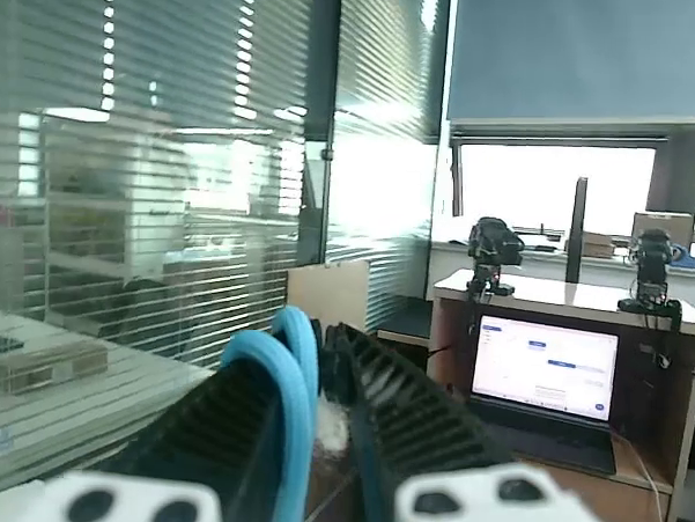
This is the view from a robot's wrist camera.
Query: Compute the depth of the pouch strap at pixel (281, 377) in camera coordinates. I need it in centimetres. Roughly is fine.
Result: 11 cm
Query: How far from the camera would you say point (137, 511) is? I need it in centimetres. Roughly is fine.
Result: 7 cm
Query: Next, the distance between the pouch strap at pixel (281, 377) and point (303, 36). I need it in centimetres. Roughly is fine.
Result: 120 cm
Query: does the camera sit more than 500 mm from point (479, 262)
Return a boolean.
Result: true
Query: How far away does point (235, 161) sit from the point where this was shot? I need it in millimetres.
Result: 1025 mm
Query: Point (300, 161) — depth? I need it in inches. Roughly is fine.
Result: 48 in
